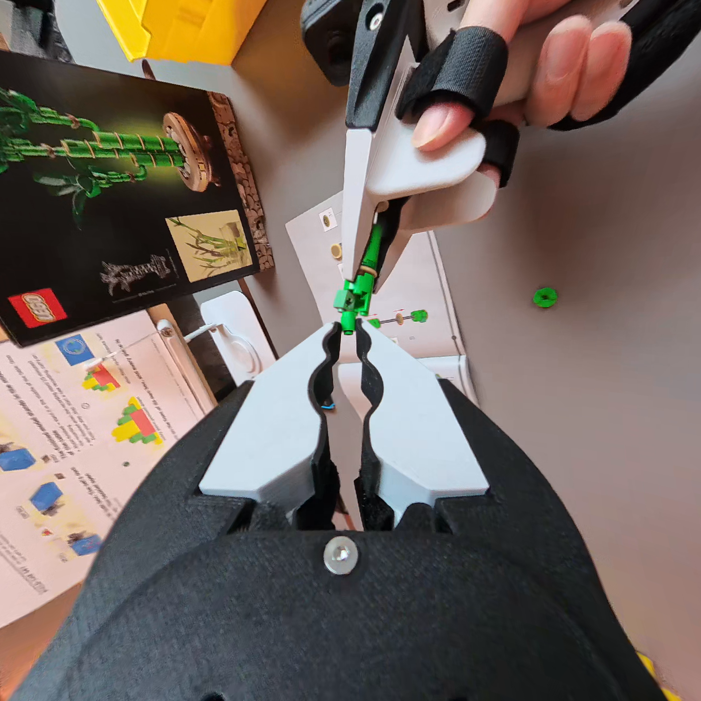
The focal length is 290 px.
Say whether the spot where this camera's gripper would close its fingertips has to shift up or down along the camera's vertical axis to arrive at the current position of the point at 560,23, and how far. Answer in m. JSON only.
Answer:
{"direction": "up", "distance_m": 0.100}

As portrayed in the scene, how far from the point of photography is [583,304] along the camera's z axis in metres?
0.23

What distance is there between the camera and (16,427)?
31.2 cm

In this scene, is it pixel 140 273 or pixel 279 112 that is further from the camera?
pixel 279 112

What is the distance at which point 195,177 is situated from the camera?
1.015 ft

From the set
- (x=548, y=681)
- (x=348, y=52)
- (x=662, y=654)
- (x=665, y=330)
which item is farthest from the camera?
(x=662, y=654)

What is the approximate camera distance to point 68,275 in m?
0.24

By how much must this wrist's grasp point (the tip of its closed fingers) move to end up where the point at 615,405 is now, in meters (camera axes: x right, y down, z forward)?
(0.224, 0.061, 0.096)

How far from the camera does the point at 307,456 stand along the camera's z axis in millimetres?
71

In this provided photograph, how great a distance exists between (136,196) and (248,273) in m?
0.13

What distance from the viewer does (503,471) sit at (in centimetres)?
6.8

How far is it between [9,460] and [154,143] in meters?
0.36

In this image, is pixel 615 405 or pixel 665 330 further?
pixel 615 405

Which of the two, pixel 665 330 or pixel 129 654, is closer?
pixel 129 654

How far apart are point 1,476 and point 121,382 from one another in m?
0.14

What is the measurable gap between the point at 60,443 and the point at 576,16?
51.7 centimetres

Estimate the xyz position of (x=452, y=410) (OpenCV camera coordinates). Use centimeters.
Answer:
(2.9, 1.7, 8.3)

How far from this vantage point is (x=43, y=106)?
0.22 m

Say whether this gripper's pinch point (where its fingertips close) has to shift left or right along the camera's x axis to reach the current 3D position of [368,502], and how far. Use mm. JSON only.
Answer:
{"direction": "right", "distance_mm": 33}

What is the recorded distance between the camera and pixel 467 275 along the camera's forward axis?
0.27 metres

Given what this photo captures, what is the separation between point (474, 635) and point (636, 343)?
0.895 feet

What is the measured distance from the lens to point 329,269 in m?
0.36

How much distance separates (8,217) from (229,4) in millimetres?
245

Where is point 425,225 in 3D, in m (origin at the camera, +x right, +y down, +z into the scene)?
(0.041, -0.068, 0.160)

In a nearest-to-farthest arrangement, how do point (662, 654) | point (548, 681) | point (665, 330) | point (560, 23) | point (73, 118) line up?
point (548, 681), point (560, 23), point (665, 330), point (73, 118), point (662, 654)

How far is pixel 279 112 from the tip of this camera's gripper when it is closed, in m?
0.28

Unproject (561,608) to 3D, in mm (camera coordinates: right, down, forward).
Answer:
(32, 39, 45)
